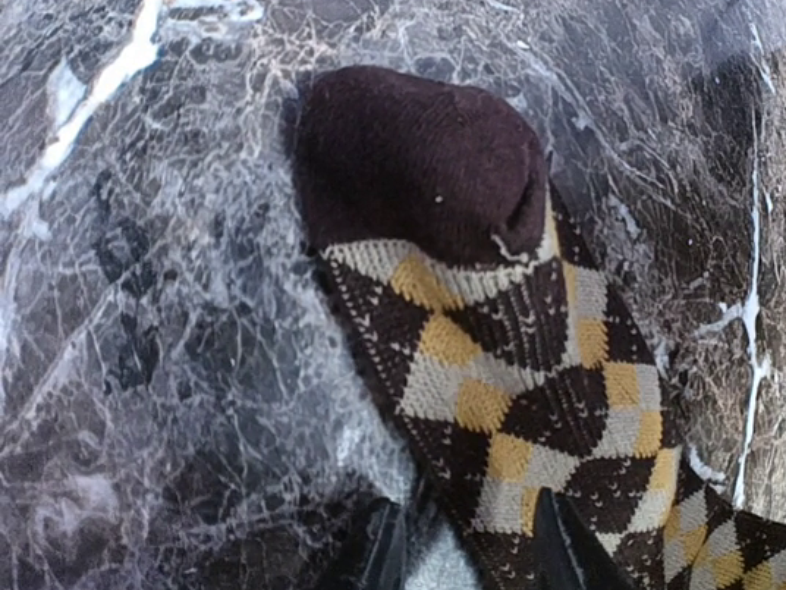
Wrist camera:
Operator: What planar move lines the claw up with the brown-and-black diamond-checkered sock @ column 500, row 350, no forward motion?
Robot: right by 0.6 cm, then up by 2.6 cm
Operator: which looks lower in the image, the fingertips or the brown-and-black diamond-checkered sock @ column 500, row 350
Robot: the fingertips
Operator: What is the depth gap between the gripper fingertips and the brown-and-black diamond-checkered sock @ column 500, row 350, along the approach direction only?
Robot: 2.0 cm
